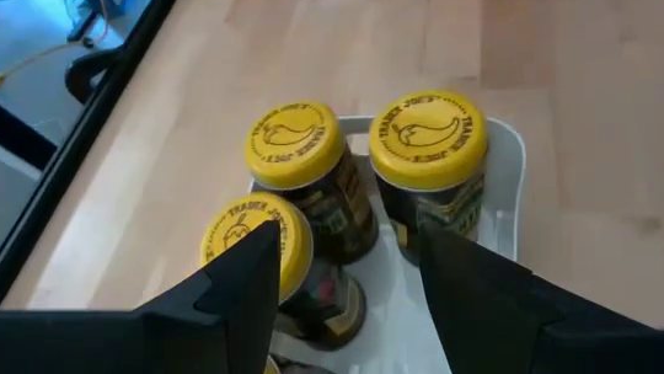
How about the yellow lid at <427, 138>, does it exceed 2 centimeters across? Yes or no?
Yes
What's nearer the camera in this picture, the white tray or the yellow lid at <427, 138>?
The yellow lid
